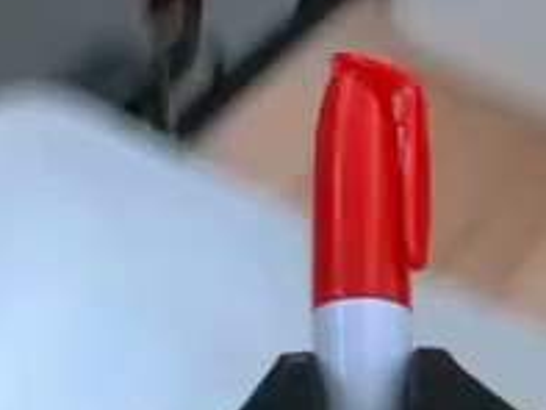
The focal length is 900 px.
Q1. Any idea how far the spot at pixel (x=270, y=195) is from the spot at pixel (x=525, y=175)? (Unit: cm)
A1. About 10.2 centimeters.

Q2. Distance from the spot at pixel (x=333, y=220) to the spot at pixel (x=386, y=314)? (Unit: cm)
A2. Looks like 1.3 centimeters.

Q3. How long would a straight line from the spot at pixel (x=386, y=353) to the spot at pixel (x=325, y=231) be? (Unit: cm)
A3. 1.6 centimeters

Q4. depth from camera for the spot at pixel (x=386, y=314)
(Unit: cm)
A4. Roughly 9.9 centimeters from the viewpoint.

Q5. Distance from camera to the spot at pixel (x=134, y=372): does it exceed 10 centimeters? (yes/no)
A5. yes

Q6. Work out how far the spot at pixel (x=270, y=195) is from the camera's viewpoint. (Unit: cm)
A6. I'd say 34.7 centimeters.

Q7. camera distance: the spot at pixel (x=525, y=175) less than the spot at pixel (x=333, y=220)? (yes/no)
A7. no

